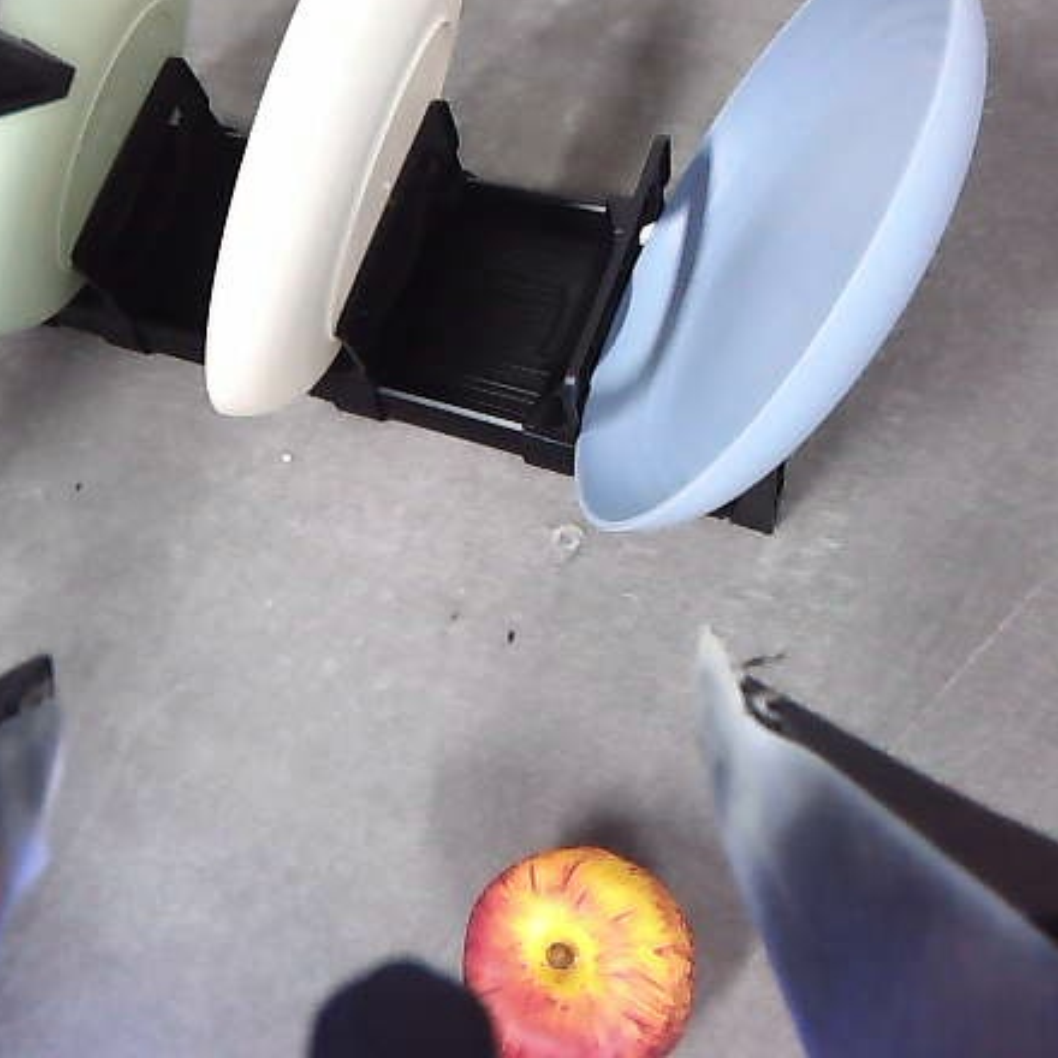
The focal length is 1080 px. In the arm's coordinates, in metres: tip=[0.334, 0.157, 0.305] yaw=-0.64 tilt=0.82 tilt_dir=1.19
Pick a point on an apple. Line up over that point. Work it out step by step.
Apple: pixel (583, 953)
Spot straight below the gripper: (574, 855)
Offset right in the picture ≈ 0.001 m
Offset up in the picture ≈ -0.028 m
Picture right, in the arm's axes = (cos(yaw), sin(yaw)) = (cos(-0.64), sin(-0.64)) = (0.802, -0.597)
Picture up, in the arm's axes = (-sin(yaw), cos(yaw)) = (0.597, 0.802)
Move = offset right · picture right + offset up · picture up = 0.001 · (0.802, -0.597) + (-0.028) · (0.597, 0.802) = (-0.016, -0.023) m
New position = tip + move = (0.334, 0.157) + (-0.016, -0.023) = (0.318, 0.134) m
Distance to move = √((-0.016)² + (-0.023)²) = 0.028 m
Already lined up (within 0.02 m)? 0.028 ≥ 0.02, so no
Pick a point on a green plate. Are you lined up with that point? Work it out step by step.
Green plate: pixel (58, 121)
Spot straight below the gripper: (574, 855)
Offset right in the picture ≈ -0.162 m
Offset up in the picture ≈ 0.247 m
Picture right, in the arm's axes = (cos(yaw), sin(yaw)) = (cos(-0.64), sin(-0.64)) = (0.802, -0.597)
Picture up, in the arm's axes = (-sin(yaw), cos(yaw)) = (0.597, 0.802)
Move = offset right · picture right + offset up · picture up = -0.162 · (0.802, -0.597) + 0.247 · (0.597, 0.802) = (0.018, 0.295) m
New position = tip + move = (0.334, 0.157) + (0.018, 0.295) = (0.352, 0.452) m
Distance to move = √(0.018² + 0.295²) = 0.296 m
Lined up (within 0.02 m)? 0.296 ≥ 0.02, so no
